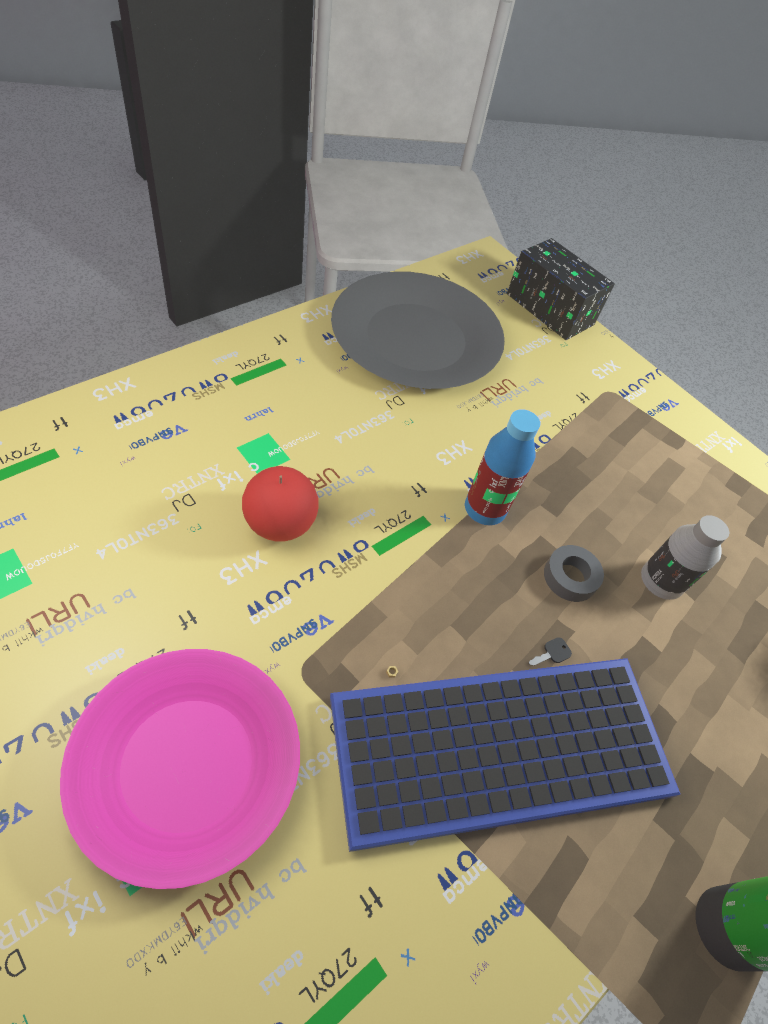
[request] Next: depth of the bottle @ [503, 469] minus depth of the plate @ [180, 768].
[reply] It's 0.115 m deeper.
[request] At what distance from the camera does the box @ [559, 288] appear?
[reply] About 0.921 m from the camera.
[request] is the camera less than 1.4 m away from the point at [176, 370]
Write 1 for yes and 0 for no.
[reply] 1
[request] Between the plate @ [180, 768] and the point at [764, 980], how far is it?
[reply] Approximately 1.176 m.
